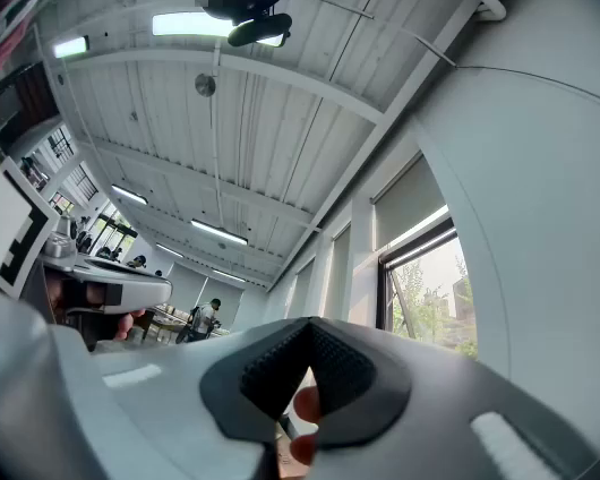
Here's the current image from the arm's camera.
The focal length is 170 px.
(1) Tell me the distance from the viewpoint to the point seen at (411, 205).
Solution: 1.07 meters.
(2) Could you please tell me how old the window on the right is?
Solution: I'm afraid the window's age can't be determined from the photo.
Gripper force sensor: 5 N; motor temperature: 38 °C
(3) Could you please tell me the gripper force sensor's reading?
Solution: The gripper force sensor reads 5 N.
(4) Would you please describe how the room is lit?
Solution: The room is lit by daylight from the windows and by bright strip lights on the ceiling.
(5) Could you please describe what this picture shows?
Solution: This is a wide-angle, tilted view past a gripper's dark-padded jaws into a room with a white beamed ceiling, strip lights, windows along the right wall, and a person standing in the background.
